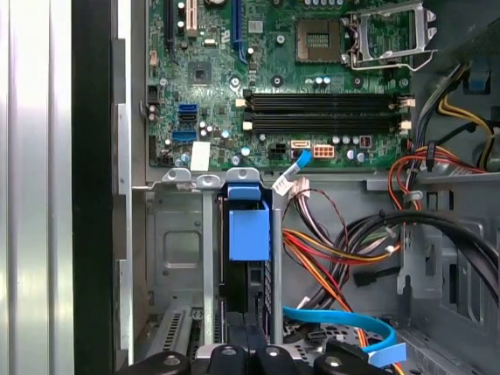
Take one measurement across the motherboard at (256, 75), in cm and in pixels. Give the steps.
Physical size ≈ 24.8 cm
Edge pixels: (148, 75), (410, 75)
Apparent size = 410 − 148 = 262 px
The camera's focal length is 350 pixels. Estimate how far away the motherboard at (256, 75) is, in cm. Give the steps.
Distance from the camera = focal length × physical size / apparent size = 350 × 24.8 / 262 = 33.1 cm
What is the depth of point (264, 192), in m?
0.191
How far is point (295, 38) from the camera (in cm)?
32.4
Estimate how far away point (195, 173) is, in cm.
26.6
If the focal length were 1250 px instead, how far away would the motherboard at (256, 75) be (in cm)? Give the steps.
Distance from the camera = focal length × physical size / apparent size = 1250 × 24.8 / 262 = 118.3 cm
